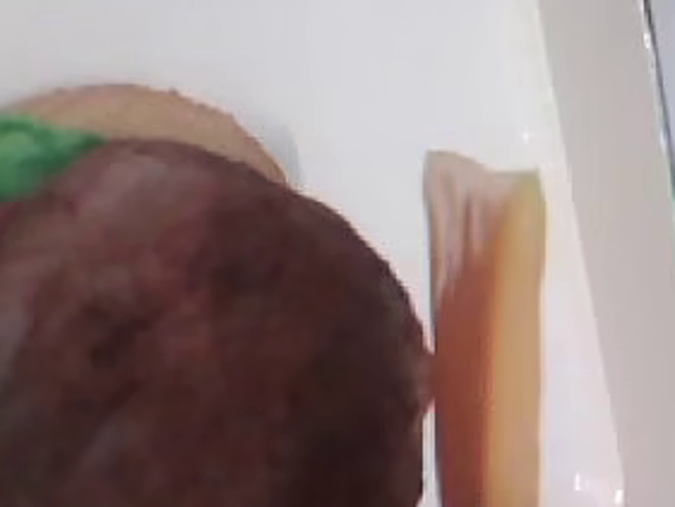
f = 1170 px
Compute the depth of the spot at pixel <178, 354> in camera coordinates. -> 174 mm.
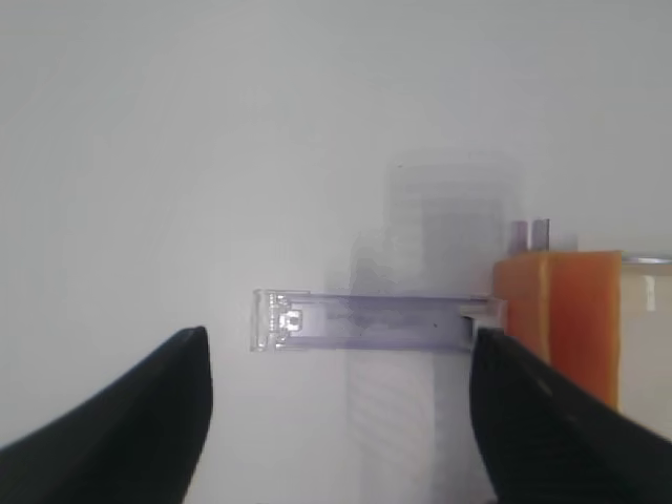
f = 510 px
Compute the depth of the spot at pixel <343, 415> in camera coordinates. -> 331 mm.
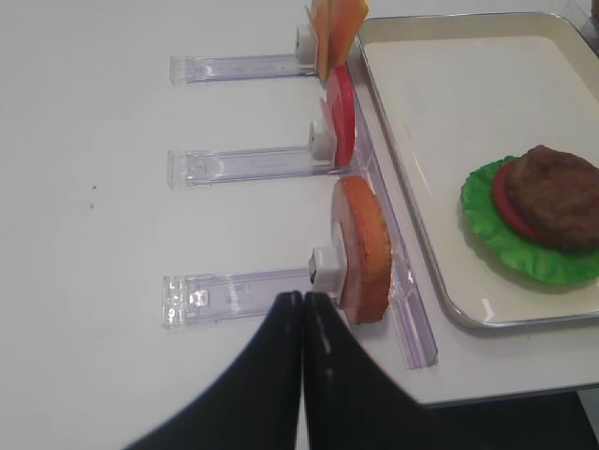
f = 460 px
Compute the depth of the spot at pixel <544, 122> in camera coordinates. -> 461 mm.
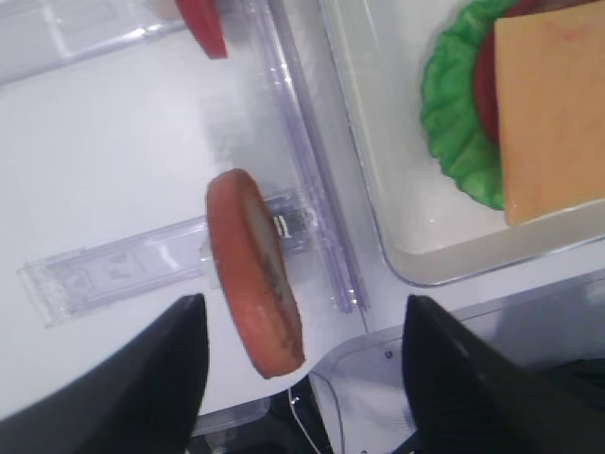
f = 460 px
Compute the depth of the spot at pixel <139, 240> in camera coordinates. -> 263 mm.
